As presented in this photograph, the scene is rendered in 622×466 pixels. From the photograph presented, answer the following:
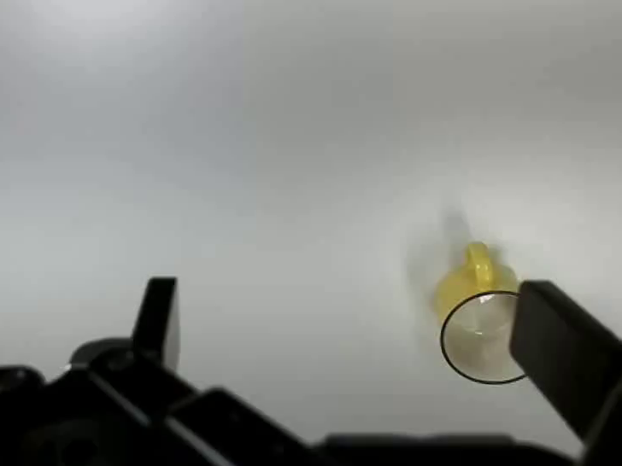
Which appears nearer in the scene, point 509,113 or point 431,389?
point 509,113

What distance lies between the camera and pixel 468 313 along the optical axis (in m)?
0.670

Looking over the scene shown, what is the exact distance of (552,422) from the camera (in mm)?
714

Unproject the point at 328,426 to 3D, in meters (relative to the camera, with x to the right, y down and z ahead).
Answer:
(0.019, 0.225, 0.739)

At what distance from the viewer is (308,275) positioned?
2.197ft

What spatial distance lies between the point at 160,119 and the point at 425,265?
0.307 meters

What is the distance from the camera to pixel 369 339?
69.3cm

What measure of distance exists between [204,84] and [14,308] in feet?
1.172

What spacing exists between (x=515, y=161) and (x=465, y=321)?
0.563 ft

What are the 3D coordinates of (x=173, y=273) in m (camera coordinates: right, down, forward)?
(-0.153, 0.045, 0.680)

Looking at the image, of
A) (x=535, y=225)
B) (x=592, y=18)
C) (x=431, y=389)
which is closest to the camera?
(x=592, y=18)

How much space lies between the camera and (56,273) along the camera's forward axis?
2.261 ft

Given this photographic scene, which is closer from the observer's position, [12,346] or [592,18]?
[592,18]

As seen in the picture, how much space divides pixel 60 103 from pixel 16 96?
1.88 inches

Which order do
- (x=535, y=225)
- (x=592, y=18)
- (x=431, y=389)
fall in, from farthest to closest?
(x=431, y=389), (x=535, y=225), (x=592, y=18)

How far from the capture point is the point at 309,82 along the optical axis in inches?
23.49

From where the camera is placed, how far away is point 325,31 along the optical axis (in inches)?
22.80

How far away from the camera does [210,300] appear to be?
68.9 centimetres

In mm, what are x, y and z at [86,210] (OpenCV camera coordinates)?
(-244, -25, 657)

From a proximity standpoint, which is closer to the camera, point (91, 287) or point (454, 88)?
point (454, 88)

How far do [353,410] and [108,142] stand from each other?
40.3 centimetres

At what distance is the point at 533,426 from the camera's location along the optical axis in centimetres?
71.9

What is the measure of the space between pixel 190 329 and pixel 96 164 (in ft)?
0.702
